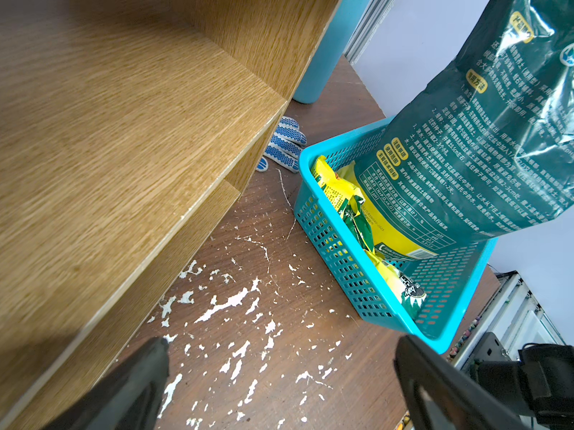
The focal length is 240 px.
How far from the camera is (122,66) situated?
0.16m

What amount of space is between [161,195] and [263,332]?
0.717ft

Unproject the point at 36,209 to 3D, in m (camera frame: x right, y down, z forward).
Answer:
(-0.113, -0.002, 0.104)

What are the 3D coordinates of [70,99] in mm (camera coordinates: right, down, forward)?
(-123, -62, 132)

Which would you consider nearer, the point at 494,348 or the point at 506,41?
the point at 506,41

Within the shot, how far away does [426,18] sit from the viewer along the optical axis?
600 mm

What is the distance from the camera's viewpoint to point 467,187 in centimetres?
28.0

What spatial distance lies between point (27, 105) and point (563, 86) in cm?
40.5

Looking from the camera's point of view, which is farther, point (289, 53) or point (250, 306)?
point (250, 306)

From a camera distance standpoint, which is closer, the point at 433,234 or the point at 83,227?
the point at 83,227

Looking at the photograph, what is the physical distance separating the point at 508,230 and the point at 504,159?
0.08m

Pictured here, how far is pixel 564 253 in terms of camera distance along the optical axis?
1.769 ft

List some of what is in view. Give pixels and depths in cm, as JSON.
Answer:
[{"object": "blue basket", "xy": [338, 261], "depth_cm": 33.2}, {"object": "dark teal bag", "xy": [513, 130], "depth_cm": 24.7}, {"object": "dotted glove", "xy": [285, 143], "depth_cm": 44.0}]

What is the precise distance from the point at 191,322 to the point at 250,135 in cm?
20.2

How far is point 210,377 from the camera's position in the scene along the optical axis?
0.25 metres

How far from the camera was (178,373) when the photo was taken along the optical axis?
0.24 m

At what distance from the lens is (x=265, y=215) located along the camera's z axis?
364 millimetres

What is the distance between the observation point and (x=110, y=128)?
13.5 cm
